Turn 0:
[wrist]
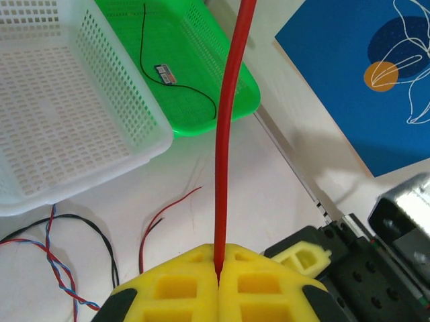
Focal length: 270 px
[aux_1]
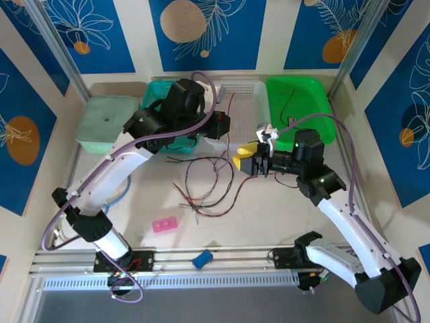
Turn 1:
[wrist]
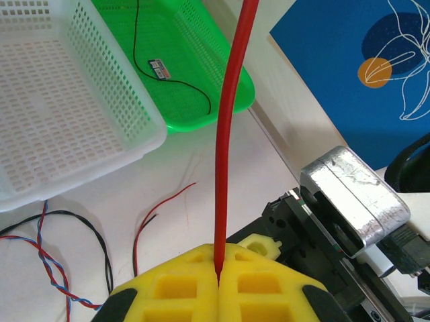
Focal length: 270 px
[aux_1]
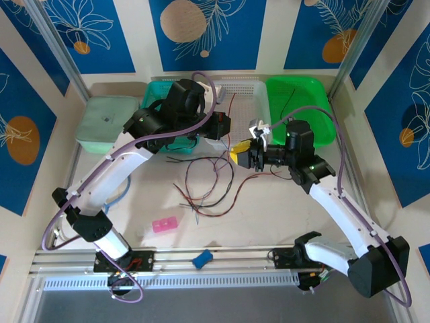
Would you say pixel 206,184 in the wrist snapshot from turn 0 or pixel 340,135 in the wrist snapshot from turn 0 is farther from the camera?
Pixel 340,135 in the wrist snapshot from turn 0
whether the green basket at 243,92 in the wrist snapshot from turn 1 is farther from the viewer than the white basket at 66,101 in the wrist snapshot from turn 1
Yes
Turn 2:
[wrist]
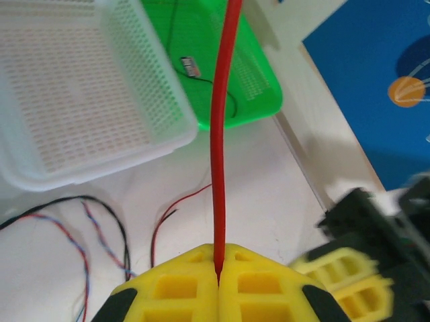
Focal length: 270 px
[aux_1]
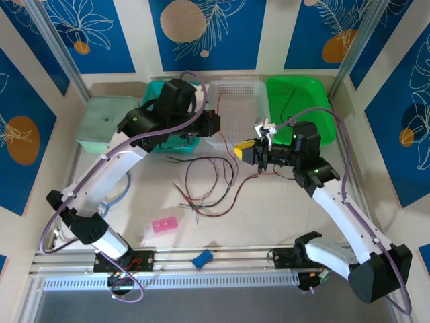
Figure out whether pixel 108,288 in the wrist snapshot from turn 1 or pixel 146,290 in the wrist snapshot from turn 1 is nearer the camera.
Pixel 146,290 in the wrist snapshot from turn 1
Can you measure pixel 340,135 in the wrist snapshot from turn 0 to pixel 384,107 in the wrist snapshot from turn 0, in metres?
Roughly 0.113 m
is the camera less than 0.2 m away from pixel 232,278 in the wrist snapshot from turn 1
Yes
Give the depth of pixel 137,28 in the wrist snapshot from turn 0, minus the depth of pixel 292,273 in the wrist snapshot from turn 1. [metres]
0.535 m
